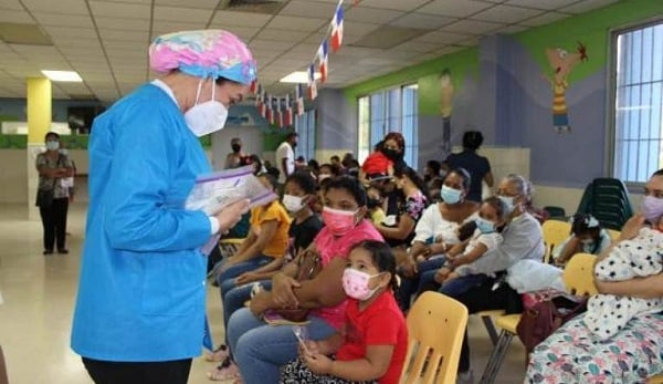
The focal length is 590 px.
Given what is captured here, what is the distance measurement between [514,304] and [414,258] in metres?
0.93

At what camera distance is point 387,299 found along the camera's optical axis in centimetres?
191

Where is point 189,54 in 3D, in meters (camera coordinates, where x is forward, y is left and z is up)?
(1.34, 0.33, 0.31)

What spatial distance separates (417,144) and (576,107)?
352cm

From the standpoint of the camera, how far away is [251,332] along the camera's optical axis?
7.43 ft

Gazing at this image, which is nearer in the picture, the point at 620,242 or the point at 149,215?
the point at 149,215

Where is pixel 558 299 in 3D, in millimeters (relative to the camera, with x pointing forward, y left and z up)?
(2494, -966, -456)

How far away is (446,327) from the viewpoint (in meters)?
1.84

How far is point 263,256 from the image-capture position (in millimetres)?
3643

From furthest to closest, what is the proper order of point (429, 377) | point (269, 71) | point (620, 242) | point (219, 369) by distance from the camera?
point (269, 71) > point (219, 369) > point (620, 242) > point (429, 377)

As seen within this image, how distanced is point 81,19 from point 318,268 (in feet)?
15.8

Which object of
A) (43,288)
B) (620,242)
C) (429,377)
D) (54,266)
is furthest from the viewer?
(54,266)

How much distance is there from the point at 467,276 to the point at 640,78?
3425 millimetres

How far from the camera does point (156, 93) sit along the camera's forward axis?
1313mm

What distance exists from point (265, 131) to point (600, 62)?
1127 centimetres

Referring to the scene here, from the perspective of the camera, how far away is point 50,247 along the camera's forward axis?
681 centimetres

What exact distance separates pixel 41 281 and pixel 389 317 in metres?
4.48

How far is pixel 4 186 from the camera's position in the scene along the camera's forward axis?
44.9ft

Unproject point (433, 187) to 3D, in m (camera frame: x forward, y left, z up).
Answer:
(5.55, -0.97, 0.04)

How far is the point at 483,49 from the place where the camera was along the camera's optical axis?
691 cm

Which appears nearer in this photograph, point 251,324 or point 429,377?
point 429,377

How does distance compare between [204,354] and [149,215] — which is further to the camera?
[204,354]

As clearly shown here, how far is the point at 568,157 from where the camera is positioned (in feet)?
19.7
